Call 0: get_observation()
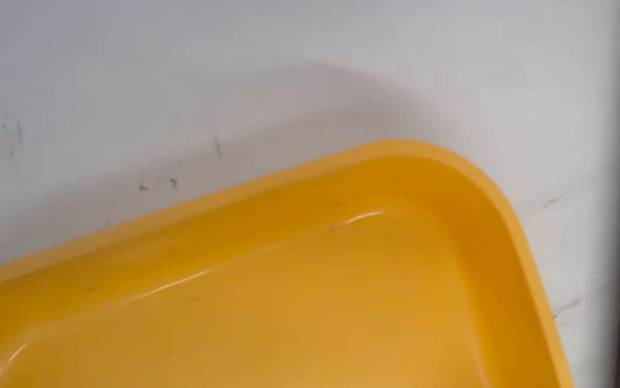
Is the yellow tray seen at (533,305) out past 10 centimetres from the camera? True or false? true
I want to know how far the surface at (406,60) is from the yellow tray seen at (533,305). ~13.6 centimetres
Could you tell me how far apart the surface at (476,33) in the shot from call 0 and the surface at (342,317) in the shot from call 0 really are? ~15.4 centimetres
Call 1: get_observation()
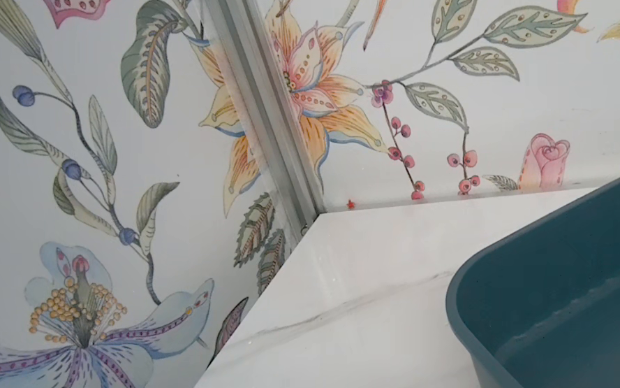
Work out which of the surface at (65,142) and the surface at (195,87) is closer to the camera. the surface at (65,142)
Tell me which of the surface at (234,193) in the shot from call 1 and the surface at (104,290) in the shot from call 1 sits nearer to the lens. the surface at (104,290) in the shot from call 1
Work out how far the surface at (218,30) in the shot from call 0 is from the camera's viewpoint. ~25.3 centimetres
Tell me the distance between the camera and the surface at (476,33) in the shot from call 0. ~24.4 centimetres
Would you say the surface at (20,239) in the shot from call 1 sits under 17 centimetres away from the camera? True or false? false
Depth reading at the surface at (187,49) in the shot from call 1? ~47.9 centimetres
